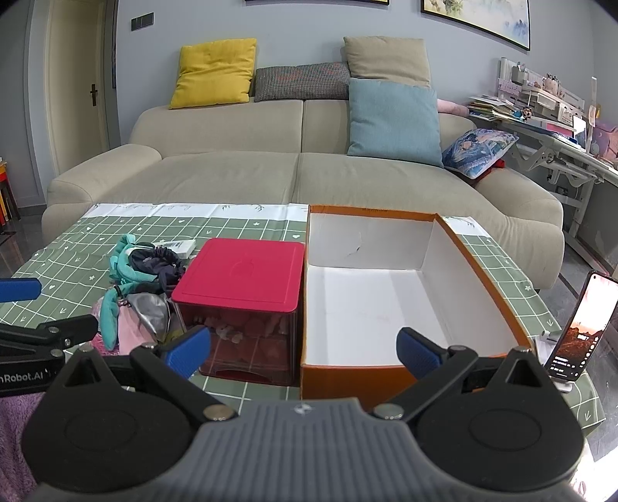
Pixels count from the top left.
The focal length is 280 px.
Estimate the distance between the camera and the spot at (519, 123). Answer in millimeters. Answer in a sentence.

It's about 925mm away.

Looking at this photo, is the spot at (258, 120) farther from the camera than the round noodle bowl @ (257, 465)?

I can't find the round noodle bowl in this picture.

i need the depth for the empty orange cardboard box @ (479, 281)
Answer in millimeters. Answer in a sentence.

That's 293mm.

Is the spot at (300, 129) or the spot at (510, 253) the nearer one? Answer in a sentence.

The spot at (510, 253) is nearer.

